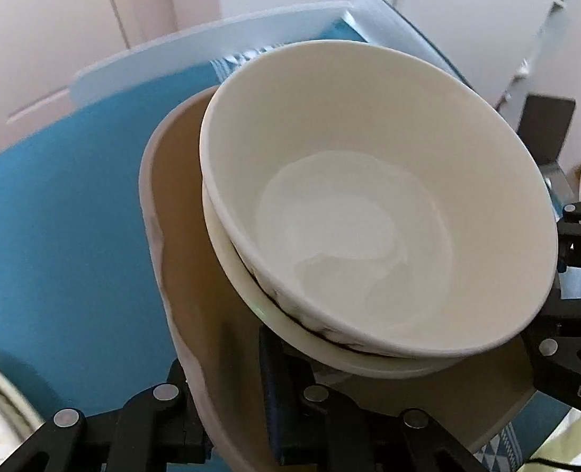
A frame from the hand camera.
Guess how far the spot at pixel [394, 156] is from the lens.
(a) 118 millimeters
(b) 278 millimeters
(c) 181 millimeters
(a)
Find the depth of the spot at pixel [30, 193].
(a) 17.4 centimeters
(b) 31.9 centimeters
(a)
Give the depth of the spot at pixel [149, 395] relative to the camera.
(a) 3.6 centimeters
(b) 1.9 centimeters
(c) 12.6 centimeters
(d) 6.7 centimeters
(d)
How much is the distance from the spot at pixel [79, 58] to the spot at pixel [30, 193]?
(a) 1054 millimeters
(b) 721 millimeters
(a)
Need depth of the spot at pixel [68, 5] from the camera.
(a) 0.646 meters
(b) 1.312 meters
(a)
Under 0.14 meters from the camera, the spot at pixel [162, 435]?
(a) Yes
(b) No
(a)
